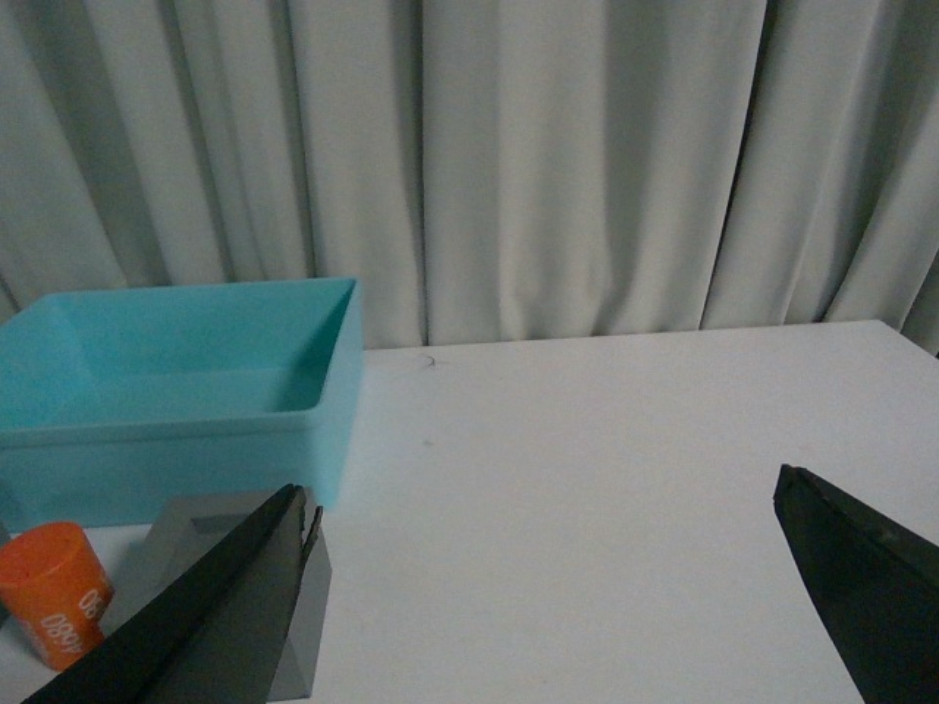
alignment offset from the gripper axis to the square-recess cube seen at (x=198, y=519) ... 7 in to the left, 7 in down
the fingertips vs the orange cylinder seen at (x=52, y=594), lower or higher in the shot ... higher
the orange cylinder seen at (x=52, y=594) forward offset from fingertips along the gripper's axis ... 5 in
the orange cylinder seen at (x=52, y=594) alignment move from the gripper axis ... 9 in to the left, 8 in down
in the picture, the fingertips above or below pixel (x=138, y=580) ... above
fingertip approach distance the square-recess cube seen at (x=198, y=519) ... 7 in
